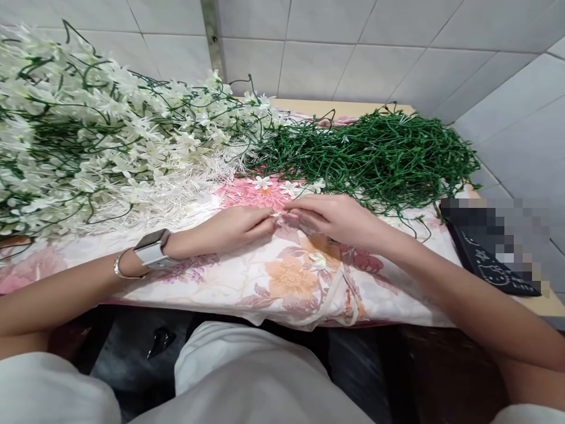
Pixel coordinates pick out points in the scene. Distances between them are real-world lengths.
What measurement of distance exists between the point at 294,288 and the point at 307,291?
1.6 centimetres

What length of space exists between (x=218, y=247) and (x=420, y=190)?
0.340 m

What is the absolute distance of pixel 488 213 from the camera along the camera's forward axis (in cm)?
32.7

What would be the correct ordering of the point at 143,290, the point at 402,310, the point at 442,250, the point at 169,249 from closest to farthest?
the point at 169,249 → the point at 143,290 → the point at 402,310 → the point at 442,250

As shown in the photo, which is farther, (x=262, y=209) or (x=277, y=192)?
(x=277, y=192)

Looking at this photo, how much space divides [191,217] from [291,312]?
21.3cm

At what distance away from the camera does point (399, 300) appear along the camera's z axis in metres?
0.247

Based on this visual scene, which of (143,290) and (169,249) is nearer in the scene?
(169,249)

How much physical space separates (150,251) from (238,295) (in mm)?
122

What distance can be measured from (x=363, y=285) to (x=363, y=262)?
0.121 feet

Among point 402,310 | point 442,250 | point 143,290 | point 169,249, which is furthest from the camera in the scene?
point 442,250

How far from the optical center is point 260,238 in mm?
261

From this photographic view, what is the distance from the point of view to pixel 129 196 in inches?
8.37

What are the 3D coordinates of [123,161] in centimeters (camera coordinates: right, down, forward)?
(-20.0, -8.4, 20.6)

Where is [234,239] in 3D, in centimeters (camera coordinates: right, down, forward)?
(-5.4, 4.1, 20.0)

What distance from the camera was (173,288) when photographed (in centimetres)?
20.8

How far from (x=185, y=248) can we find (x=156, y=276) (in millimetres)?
81

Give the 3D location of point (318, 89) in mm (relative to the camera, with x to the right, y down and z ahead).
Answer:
(89, -414, 492)

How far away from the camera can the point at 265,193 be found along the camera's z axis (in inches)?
12.05

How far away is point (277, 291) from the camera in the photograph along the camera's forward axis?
8.90 inches

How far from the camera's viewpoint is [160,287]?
20.7 centimetres

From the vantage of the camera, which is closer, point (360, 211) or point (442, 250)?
point (360, 211)

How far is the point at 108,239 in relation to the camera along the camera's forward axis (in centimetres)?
22.7
